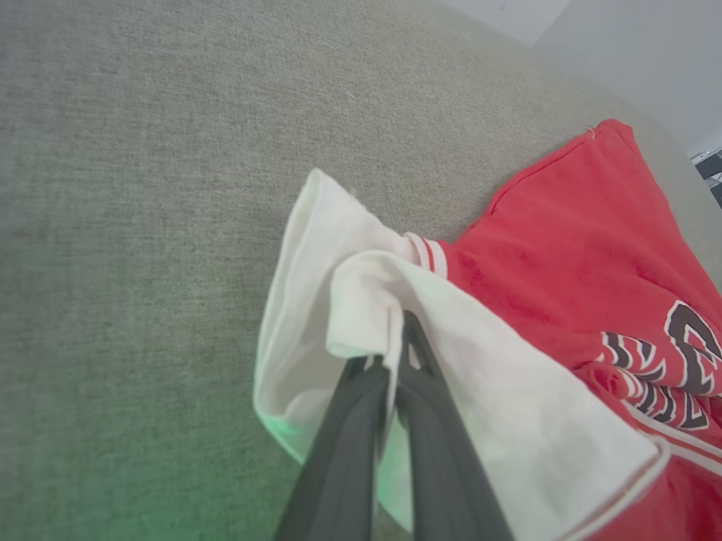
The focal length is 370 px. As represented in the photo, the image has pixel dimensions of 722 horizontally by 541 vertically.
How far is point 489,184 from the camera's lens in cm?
20.1

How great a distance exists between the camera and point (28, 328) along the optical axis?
9.7 centimetres

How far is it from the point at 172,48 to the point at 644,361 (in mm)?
250

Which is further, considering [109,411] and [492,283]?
[492,283]

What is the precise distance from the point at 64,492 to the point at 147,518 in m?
0.020

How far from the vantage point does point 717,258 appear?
1.136ft

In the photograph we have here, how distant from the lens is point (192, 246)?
0.122 metres

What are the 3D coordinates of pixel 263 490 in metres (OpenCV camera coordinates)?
(-0.028, 0.062, 0.104)

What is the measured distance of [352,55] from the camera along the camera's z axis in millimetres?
200

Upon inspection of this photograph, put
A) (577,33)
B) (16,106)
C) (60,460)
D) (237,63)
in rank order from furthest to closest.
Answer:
(577,33) > (237,63) > (16,106) > (60,460)

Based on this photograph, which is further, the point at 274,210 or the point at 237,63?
the point at 237,63

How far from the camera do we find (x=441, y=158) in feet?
0.629

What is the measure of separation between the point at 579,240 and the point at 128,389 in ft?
0.705

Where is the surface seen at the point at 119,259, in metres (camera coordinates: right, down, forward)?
(-0.069, -0.003, 0.112)

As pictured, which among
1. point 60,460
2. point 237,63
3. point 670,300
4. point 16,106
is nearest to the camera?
point 60,460

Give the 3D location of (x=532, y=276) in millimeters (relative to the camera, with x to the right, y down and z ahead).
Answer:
(83, 3, 171)

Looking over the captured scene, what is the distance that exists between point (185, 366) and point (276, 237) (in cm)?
5.1

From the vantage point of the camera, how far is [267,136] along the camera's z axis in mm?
151

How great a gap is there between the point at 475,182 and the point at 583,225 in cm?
7.3

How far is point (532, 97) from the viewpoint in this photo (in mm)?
279

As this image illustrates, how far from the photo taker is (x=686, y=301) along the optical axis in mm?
217

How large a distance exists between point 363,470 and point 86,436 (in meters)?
0.076

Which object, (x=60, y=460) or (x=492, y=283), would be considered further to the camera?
(x=492, y=283)
